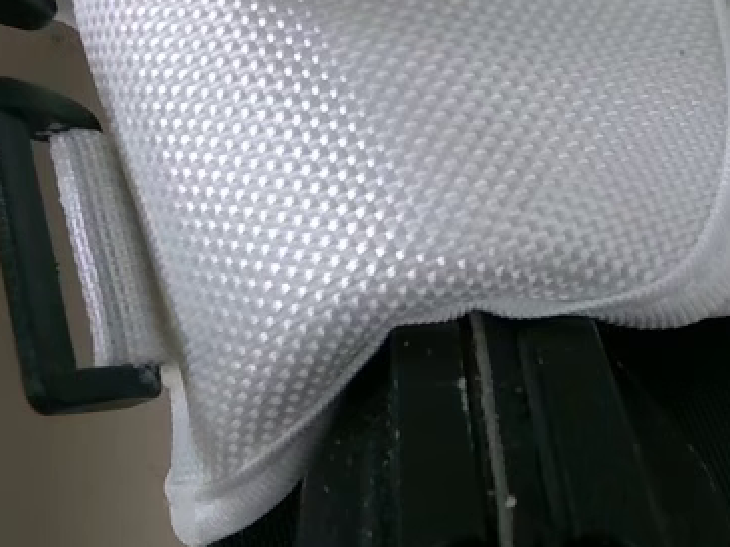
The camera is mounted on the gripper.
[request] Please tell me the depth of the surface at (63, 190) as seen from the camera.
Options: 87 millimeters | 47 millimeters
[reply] 87 millimeters
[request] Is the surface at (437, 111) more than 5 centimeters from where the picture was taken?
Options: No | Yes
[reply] Yes
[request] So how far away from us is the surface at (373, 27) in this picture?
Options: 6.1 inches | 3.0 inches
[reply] 3.0 inches
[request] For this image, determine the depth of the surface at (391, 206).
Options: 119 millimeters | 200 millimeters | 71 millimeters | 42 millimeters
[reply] 71 millimeters
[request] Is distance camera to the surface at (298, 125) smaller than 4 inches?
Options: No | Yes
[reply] Yes
